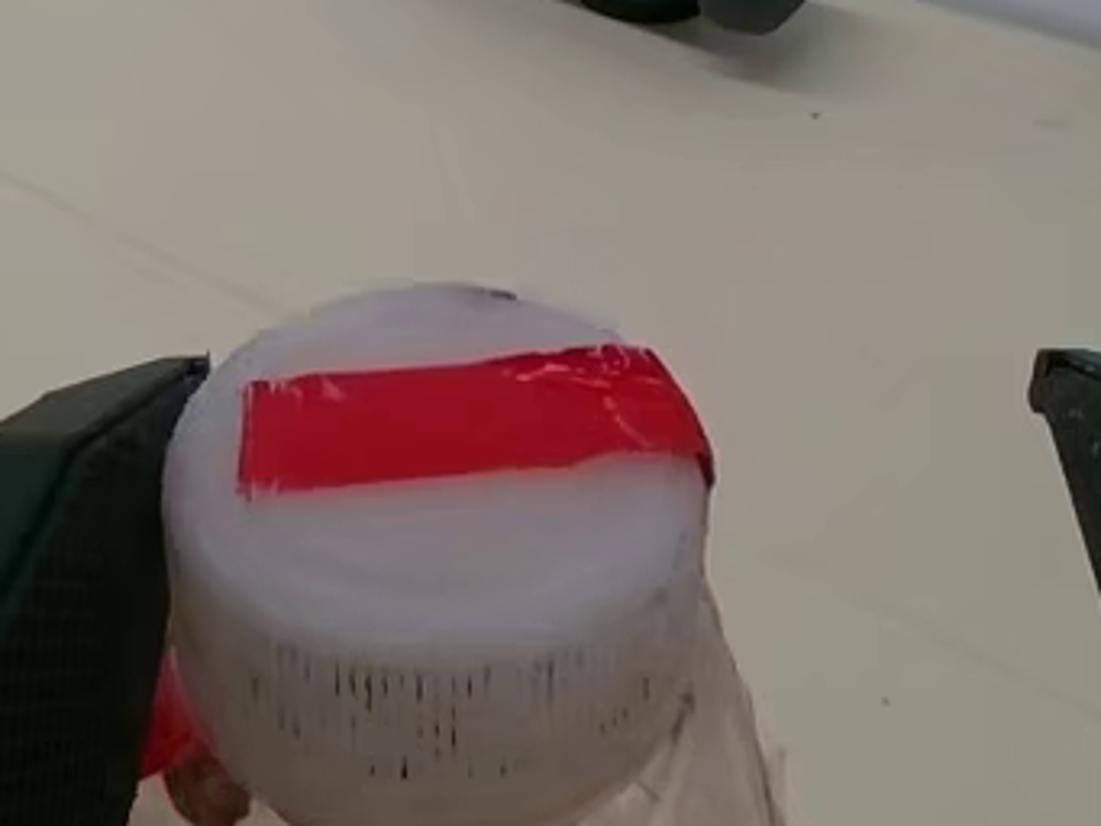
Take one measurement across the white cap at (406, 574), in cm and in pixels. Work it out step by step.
Real size ≈ 3.5 cm
Edge pixels: (172, 574), (702, 574)
Size in pixels = 702 - 172 = 530 px
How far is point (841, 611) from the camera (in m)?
0.314
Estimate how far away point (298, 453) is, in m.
0.085
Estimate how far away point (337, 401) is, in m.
0.089
